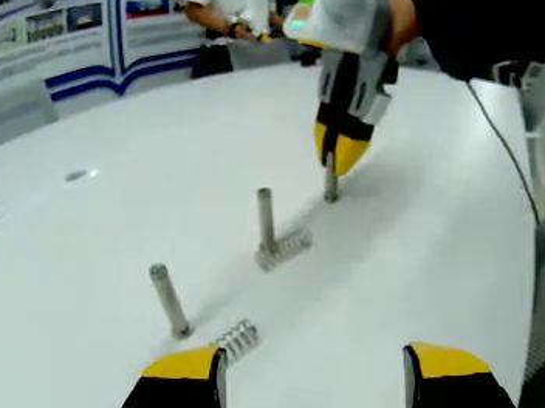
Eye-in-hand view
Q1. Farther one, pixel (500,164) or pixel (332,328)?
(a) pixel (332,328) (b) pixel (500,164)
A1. b

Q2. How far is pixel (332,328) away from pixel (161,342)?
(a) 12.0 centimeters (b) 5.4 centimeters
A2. a

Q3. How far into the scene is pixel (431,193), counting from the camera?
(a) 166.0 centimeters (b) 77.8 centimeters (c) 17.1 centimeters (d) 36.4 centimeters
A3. d

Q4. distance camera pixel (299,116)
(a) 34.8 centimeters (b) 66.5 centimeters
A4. b

